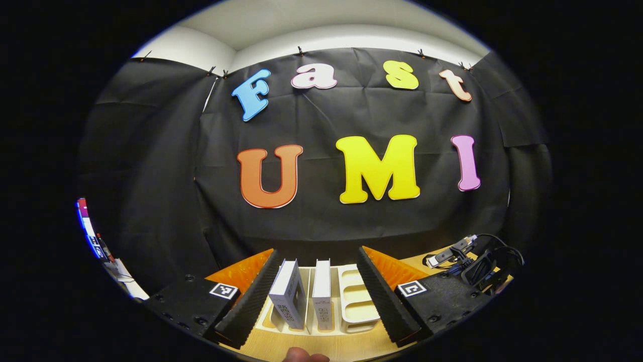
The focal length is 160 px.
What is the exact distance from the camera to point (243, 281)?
0.268 ft

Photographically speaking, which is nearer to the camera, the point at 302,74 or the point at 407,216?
the point at 407,216

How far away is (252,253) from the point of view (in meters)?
0.669

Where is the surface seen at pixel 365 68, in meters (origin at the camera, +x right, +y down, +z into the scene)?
(0.237, -0.692, 0.611)

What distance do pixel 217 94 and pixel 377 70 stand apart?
0.948m

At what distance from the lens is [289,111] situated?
658mm

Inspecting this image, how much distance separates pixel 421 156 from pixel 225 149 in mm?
896

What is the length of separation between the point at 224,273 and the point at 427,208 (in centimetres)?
71.2

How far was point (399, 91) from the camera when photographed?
580 millimetres

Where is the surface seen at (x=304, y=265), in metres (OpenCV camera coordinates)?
(-0.073, 0.422, 0.638)

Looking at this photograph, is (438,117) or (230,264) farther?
(230,264)

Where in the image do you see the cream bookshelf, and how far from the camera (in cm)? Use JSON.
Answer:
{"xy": [353, 298], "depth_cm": 26.0}

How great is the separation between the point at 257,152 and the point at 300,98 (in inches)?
13.62

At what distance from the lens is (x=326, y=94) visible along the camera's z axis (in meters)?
0.634

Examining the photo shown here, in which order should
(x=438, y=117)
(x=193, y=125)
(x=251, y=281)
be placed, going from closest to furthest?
(x=251, y=281)
(x=438, y=117)
(x=193, y=125)

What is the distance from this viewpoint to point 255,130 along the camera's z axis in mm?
671

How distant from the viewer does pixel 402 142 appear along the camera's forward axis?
57.2 cm

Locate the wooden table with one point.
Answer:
(326,346)

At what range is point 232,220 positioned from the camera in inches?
26.00
